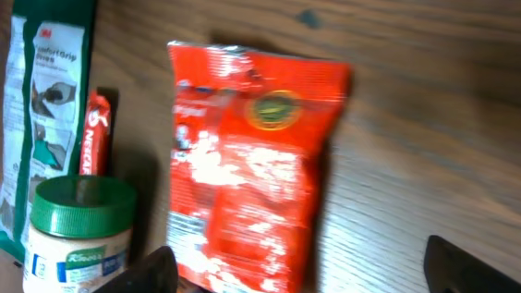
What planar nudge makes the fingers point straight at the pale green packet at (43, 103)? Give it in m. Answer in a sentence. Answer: Relative to where the gripper currently aims, the pale green packet at (43, 103) lies 0.235 m to the left and 0.001 m up.
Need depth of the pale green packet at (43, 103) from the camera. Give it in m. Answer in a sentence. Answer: In this image, the depth of the pale green packet at (43, 103) is roughly 0.279 m.
